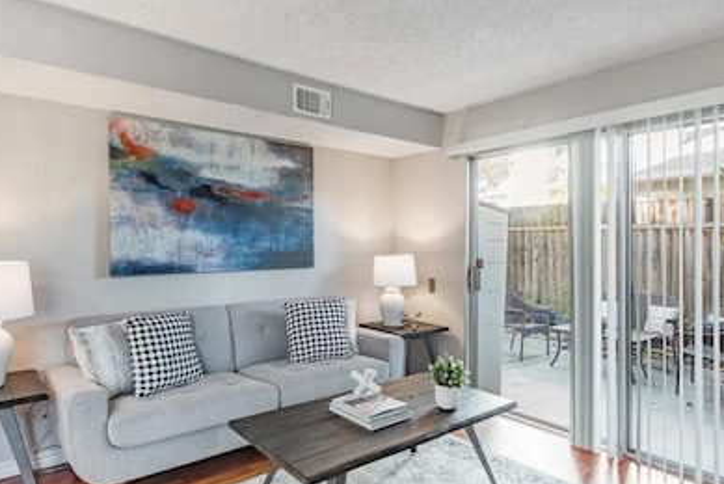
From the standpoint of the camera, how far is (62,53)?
2452 mm

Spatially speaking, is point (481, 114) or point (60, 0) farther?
point (481, 114)

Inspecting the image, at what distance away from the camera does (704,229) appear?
260cm

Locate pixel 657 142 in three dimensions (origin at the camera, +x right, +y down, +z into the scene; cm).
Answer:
(172, -57, 285)

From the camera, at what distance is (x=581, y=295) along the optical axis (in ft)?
10.4

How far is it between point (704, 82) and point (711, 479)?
213cm

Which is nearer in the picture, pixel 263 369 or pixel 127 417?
pixel 127 417

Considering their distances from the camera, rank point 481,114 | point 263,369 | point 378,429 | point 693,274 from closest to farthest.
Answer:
1. point 378,429
2. point 693,274
3. point 263,369
4. point 481,114

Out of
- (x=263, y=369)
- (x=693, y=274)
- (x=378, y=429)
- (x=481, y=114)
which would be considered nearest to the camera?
(x=378, y=429)

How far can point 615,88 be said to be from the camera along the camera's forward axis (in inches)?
119

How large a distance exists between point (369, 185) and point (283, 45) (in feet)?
6.02

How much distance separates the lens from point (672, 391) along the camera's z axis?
9.00 feet

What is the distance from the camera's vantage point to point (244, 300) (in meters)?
3.70

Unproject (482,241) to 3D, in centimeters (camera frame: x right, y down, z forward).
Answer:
(99, 0, 402)

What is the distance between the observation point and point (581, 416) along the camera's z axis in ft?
10.4

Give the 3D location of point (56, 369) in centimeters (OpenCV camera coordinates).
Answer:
(-167, 70, 277)

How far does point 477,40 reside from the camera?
2.68m

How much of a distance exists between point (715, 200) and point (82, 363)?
3428mm

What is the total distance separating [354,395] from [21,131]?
237 centimetres

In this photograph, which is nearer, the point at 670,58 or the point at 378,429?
the point at 378,429

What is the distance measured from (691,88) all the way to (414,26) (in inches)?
61.8

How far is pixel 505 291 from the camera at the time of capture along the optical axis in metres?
3.95

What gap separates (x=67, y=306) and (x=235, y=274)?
1.06 metres
